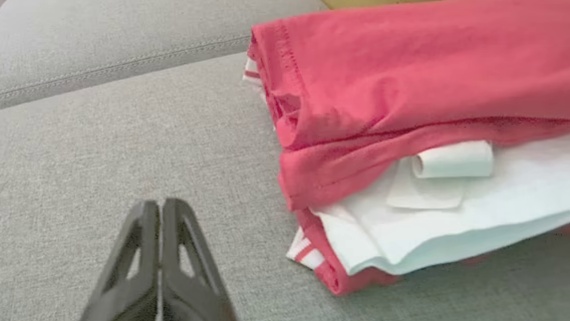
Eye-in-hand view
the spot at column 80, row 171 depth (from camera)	0.272 m
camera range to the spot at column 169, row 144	0.294 m
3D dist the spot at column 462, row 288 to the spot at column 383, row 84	0.087 m
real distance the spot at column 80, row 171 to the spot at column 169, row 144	0.057 m
